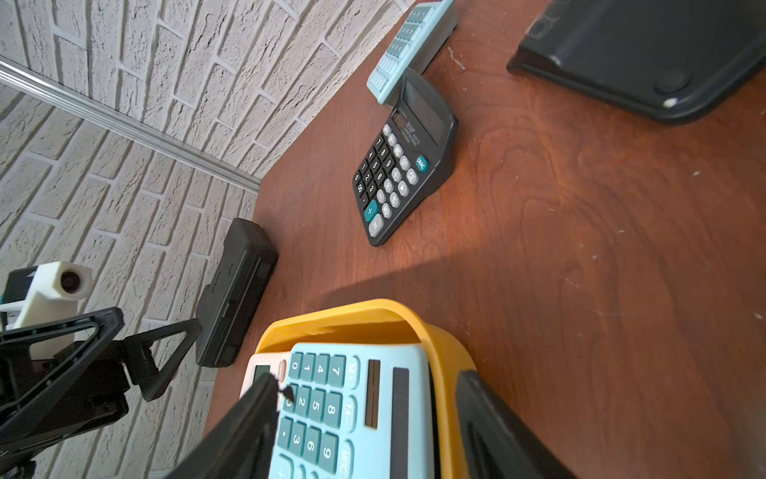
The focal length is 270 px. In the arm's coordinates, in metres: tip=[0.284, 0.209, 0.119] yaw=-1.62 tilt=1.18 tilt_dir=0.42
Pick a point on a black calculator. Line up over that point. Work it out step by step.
Black calculator: at (405, 167)
Where the gripper would land: (446, 390)
Gap right in the picture ≈ -0.045 m
Gap up in the picture ≈ 0.179 m
Picture right, in the arm's axes = (cos(yaw), sin(yaw)) = (cos(-1.62), sin(-1.62)) = (-0.049, -0.999)
Picture up, in the arm's axes = (-sin(yaw), cos(yaw)) = (0.999, -0.049)
Move = gap right × picture right + gap up × picture up = -0.045 × (-0.049, -0.999) + 0.179 × (0.999, -0.049) = (0.181, 0.036) m
Target = tip + move = (0.284, 0.209) + (0.181, 0.036) = (0.465, 0.245) m
Length of the move = √(0.181² + 0.036²) = 0.185 m
Already lined up (within 0.02 m)? 0.185 ≥ 0.02, so no
